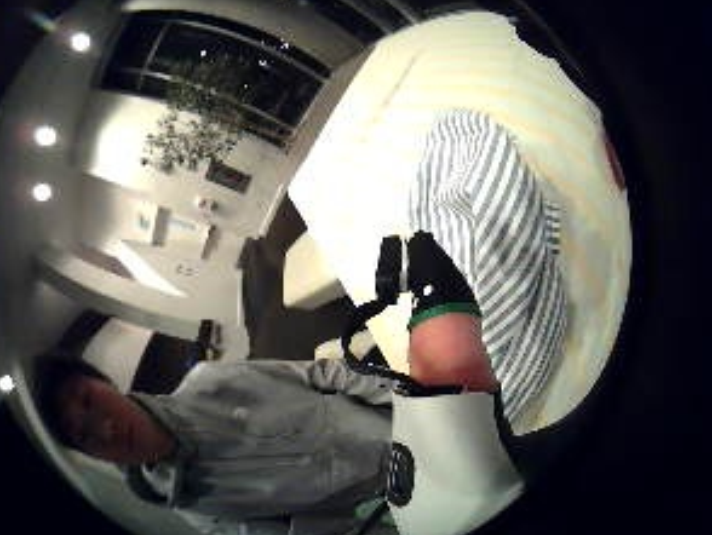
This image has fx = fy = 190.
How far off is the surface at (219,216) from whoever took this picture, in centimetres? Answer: Approximately 233.7 centimetres.
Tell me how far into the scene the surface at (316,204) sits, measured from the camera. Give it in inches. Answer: I'd estimate 21.5 inches.
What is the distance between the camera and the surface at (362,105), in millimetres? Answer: 499 millimetres from the camera.
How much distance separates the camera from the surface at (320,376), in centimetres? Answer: The camera is 46.6 centimetres from the surface at (320,376).
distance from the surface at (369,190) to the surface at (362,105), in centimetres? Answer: Around 39.2 centimetres.
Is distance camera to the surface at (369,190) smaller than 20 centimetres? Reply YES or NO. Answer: NO.
